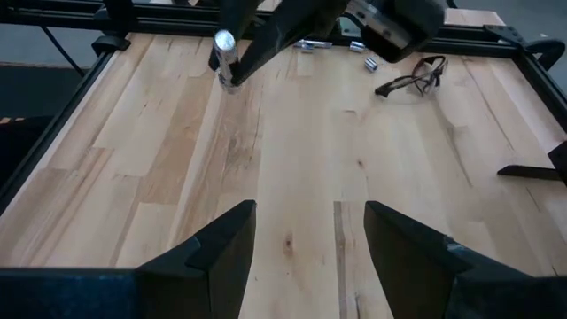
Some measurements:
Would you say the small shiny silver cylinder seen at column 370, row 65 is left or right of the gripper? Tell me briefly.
Right.

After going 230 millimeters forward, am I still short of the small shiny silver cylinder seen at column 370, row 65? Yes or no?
yes

